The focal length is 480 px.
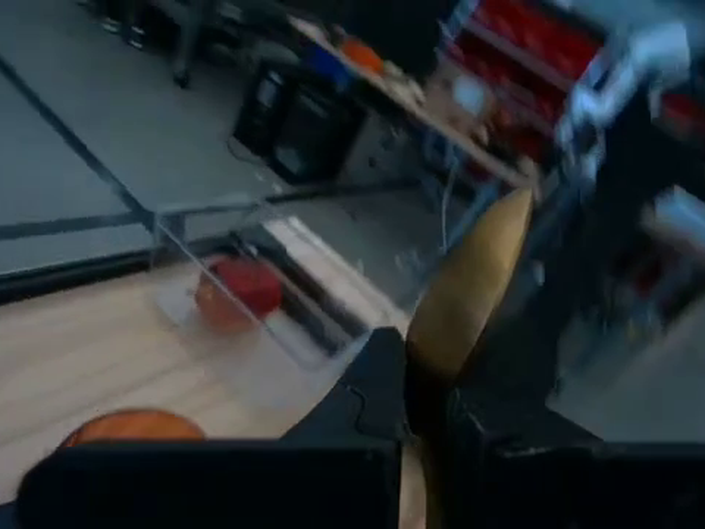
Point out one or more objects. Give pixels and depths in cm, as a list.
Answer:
- gold spoon [464, 294]: 9.0 cm

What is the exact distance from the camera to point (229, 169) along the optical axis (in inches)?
108.40

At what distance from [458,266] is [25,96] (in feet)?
9.520

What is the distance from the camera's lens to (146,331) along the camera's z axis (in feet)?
1.597

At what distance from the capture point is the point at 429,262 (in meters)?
2.996

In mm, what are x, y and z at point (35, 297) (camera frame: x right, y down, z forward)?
(-298, 31, 457)

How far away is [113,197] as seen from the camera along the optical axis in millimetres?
2064

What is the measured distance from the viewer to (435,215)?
12.209 feet

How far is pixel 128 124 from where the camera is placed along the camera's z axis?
263.0cm

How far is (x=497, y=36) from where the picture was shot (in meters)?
3.894

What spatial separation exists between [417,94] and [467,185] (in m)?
1.095

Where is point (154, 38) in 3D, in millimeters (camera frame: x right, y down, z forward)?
(-1499, -1713, 3664)

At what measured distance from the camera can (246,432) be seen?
0.448m

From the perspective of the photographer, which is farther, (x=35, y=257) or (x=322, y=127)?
(x=322, y=127)

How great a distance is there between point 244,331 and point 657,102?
1.424ft

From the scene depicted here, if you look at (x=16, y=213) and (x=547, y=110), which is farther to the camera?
(x=547, y=110)

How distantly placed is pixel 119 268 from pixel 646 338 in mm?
4116

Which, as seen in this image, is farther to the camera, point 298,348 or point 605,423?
point 605,423
